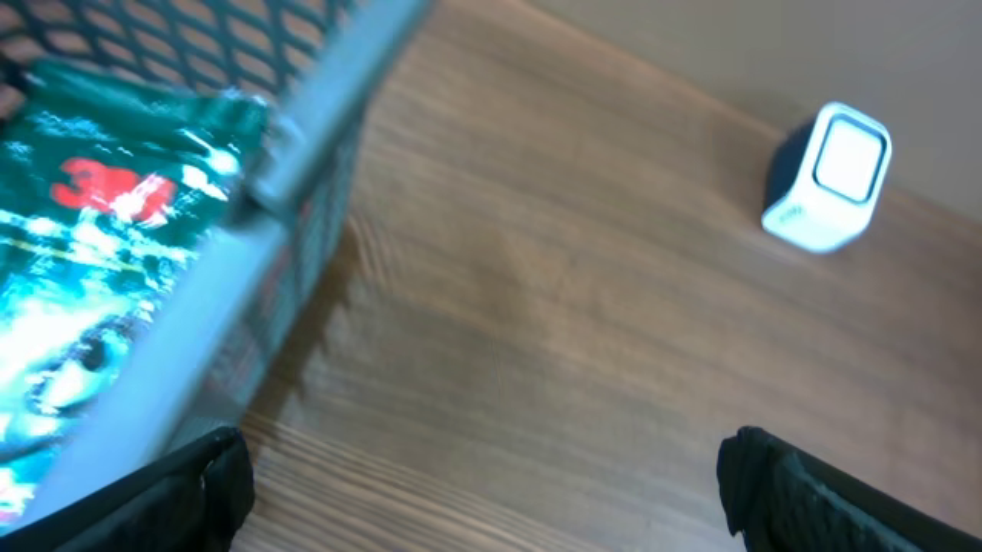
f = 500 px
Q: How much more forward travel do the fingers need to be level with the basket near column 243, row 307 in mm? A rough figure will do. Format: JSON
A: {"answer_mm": 29}
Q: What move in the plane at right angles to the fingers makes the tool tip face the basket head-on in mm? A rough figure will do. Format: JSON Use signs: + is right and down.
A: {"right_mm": -57, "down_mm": -15}
